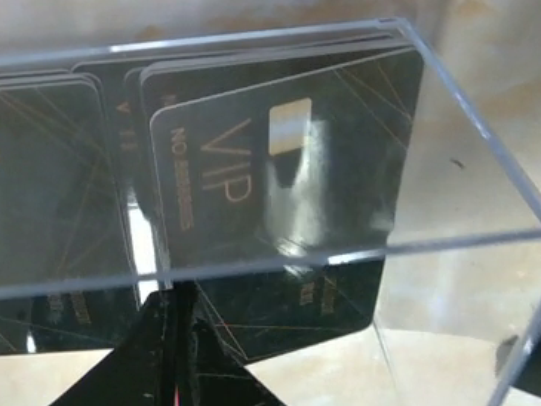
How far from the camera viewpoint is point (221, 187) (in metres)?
0.14

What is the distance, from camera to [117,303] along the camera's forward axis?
166 mm

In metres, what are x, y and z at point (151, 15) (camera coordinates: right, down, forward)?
(-0.023, -0.036, 0.122)

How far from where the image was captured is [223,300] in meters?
0.15

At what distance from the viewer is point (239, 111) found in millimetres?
133

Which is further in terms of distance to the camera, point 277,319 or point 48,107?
point 277,319

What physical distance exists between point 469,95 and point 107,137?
0.259 feet

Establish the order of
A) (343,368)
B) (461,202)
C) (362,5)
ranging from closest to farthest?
(362,5) < (461,202) < (343,368)

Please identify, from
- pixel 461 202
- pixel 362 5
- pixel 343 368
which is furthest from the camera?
pixel 343 368

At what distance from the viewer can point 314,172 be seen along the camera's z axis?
141mm

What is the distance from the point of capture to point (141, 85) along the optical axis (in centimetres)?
13.0

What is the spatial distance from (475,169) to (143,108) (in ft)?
0.26

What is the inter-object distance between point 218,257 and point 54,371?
0.286 feet

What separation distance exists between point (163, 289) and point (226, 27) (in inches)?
2.35

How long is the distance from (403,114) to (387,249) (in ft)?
0.11

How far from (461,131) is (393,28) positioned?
30 millimetres

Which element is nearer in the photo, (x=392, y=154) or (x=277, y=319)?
(x=392, y=154)

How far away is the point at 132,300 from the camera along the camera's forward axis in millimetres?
165

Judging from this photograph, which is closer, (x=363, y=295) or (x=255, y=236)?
(x=255, y=236)

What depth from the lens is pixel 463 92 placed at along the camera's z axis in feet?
0.47

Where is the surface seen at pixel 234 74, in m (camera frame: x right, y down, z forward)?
(-0.008, -0.026, 0.130)

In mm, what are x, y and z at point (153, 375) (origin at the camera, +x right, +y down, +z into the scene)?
(-17, 25, 92)

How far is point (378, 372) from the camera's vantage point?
0.22 metres
